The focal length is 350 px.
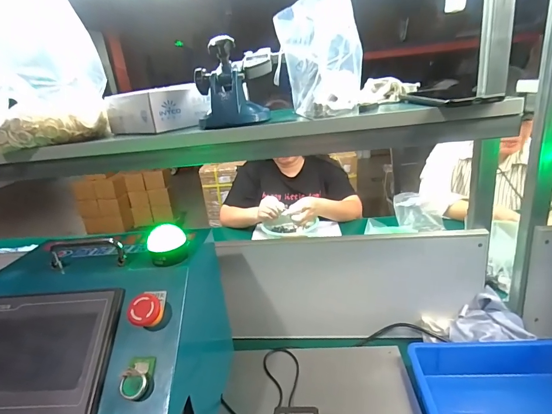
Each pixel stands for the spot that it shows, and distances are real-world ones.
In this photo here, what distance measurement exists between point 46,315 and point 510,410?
671mm

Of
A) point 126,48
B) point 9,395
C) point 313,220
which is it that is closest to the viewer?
point 9,395

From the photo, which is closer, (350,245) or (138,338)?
(138,338)

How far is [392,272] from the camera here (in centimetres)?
69.5

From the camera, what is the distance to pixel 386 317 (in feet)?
2.342

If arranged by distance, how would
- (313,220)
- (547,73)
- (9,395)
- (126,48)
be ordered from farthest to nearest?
(313,220) > (126,48) > (547,73) > (9,395)

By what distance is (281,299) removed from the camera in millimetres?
705

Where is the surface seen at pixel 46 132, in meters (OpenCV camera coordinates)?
(-0.340, -0.110, 0.513)

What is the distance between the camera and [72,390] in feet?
1.272

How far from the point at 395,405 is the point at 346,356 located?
0.123 m

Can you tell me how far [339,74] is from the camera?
1.803ft

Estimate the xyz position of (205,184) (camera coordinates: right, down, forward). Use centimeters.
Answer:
(-46.1, -14.5, 227.6)

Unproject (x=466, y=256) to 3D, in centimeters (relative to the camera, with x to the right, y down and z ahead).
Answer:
(34.2, 8.8, 62.1)

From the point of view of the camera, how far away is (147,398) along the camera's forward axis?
1.239ft

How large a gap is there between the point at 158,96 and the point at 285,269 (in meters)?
0.392

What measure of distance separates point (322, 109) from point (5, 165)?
0.511 metres

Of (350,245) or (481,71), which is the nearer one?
(481,71)

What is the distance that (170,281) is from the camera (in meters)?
0.452

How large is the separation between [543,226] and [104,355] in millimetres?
686

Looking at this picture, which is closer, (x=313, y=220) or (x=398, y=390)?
(x=398, y=390)

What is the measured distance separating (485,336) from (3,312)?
0.727 meters

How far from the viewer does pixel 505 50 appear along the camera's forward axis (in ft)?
1.684

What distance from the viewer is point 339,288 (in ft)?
2.361
